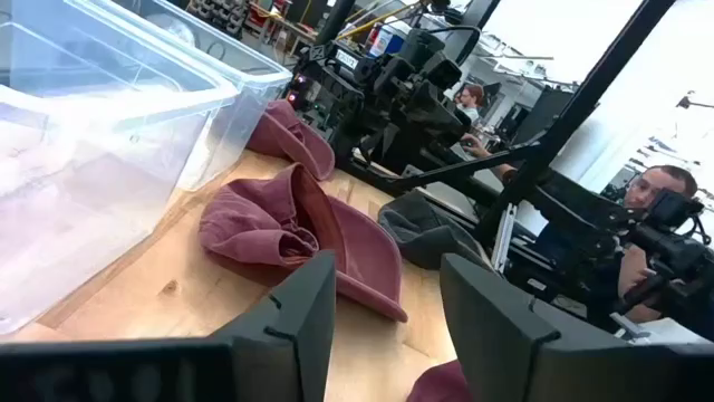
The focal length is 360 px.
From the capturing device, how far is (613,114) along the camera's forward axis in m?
3.575

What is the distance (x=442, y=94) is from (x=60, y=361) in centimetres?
57.2

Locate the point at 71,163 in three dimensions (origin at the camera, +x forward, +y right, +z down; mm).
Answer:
(166, -134, -19)

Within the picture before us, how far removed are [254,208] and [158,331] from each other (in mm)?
157

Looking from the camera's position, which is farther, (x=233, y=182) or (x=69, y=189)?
(x=233, y=182)

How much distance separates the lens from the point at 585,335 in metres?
0.062

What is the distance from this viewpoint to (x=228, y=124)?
37.0 centimetres

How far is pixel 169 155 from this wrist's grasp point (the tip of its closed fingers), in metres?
0.214

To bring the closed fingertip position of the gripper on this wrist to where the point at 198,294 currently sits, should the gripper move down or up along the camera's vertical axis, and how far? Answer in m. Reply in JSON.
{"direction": "down", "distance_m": 0.053}

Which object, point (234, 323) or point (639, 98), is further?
point (639, 98)

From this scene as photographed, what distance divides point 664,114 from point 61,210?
4.439 metres

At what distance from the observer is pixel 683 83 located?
3232 mm

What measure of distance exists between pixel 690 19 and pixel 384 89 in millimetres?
4094

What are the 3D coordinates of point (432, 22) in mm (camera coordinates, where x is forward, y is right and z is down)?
(602, 121, -304)

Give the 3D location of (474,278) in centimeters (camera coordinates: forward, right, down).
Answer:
(8.7, 2.8, 1.8)

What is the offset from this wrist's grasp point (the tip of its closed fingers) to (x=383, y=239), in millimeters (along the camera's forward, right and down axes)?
(328, 18, 24)

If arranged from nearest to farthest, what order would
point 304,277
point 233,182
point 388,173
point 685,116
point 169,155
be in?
point 304,277, point 169,155, point 233,182, point 388,173, point 685,116

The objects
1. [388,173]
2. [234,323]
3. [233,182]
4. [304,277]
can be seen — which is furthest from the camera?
[388,173]

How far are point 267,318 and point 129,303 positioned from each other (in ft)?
0.797

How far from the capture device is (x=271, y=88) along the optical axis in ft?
1.324

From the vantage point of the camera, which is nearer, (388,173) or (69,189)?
(69,189)

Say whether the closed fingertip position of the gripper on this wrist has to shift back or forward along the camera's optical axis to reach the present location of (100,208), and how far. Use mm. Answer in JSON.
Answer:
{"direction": "forward", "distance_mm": 104}

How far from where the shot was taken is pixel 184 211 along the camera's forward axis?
36.7 cm

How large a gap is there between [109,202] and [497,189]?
851mm

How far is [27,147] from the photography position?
152 millimetres

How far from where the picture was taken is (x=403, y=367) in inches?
13.10

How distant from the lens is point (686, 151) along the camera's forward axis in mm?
3308
